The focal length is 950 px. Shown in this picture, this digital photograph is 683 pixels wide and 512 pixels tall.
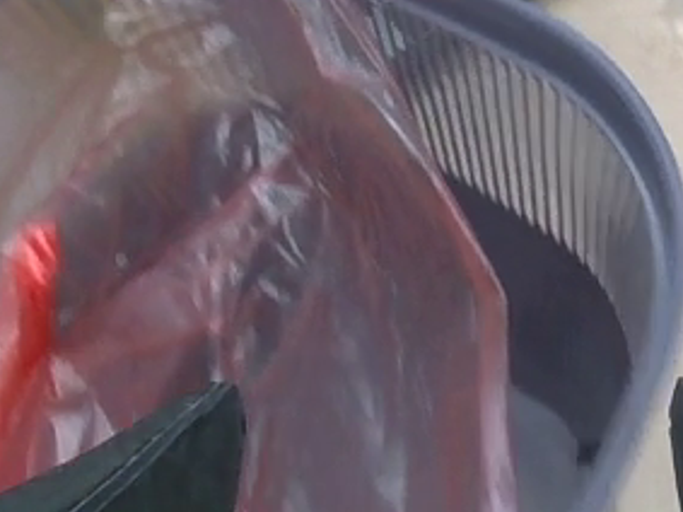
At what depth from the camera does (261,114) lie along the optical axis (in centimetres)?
29.8

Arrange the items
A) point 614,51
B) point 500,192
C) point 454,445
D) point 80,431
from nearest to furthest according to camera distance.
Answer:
point 454,445 → point 80,431 → point 500,192 → point 614,51

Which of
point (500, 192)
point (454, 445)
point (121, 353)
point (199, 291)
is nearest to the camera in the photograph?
point (454, 445)

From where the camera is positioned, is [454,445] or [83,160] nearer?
[454,445]

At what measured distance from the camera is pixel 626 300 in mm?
246

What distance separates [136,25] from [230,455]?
0.185 meters

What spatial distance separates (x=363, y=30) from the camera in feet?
0.871

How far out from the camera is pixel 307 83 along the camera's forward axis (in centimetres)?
27.1

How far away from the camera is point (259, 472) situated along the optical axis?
233mm

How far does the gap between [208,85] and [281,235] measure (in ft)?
0.172

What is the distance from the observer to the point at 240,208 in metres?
0.300

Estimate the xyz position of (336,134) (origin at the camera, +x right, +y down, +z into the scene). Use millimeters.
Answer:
(-1, -34, 270)

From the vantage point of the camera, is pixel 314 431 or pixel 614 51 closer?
pixel 314 431

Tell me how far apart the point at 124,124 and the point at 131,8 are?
3.5cm

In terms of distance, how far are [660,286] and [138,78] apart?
0.171 m

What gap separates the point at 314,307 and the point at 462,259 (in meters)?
0.050

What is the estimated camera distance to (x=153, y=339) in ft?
0.874

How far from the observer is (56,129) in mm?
288

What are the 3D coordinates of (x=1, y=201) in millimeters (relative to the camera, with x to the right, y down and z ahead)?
(-93, -15, 274)

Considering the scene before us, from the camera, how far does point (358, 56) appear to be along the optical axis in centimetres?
26.1

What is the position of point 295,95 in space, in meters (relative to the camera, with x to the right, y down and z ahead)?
(-0.013, -0.046, 0.280)

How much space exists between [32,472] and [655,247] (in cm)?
15.4
